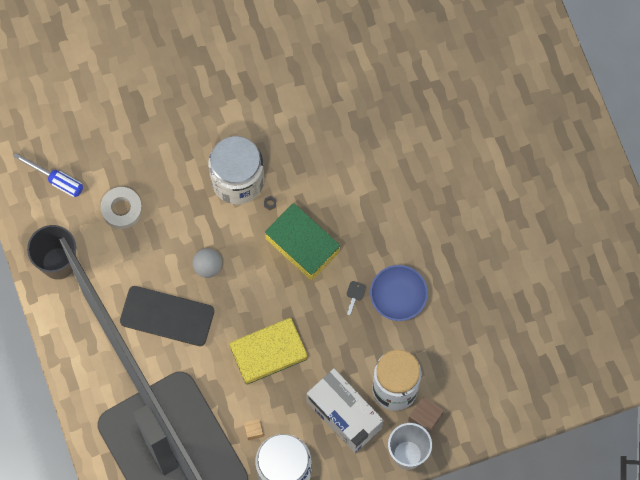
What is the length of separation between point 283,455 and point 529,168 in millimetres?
644

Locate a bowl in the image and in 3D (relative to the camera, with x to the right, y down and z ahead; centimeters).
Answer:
(398, 292), at (12.6, 8.4, 337.1)

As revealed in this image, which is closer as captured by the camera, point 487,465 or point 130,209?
point 130,209

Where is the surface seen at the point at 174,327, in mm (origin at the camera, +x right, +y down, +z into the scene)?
(-232, 140, 3350)

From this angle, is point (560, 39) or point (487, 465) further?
point (487, 465)

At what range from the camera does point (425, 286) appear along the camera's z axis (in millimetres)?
3350

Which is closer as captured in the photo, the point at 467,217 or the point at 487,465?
the point at 467,217

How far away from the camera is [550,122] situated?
3455mm

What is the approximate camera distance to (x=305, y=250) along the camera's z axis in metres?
3.353

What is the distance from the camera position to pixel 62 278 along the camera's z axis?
3.375 meters

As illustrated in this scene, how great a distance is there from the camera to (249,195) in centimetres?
337.9

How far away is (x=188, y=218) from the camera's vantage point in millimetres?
3409

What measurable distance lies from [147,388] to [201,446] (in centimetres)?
43.8

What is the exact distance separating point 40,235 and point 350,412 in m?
0.567

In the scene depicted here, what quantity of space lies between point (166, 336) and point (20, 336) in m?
0.758

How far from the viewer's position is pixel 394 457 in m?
3.210

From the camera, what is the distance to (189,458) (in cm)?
285.2

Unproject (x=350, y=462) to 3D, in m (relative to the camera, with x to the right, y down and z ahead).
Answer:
(0.048, 0.350, 3.300)
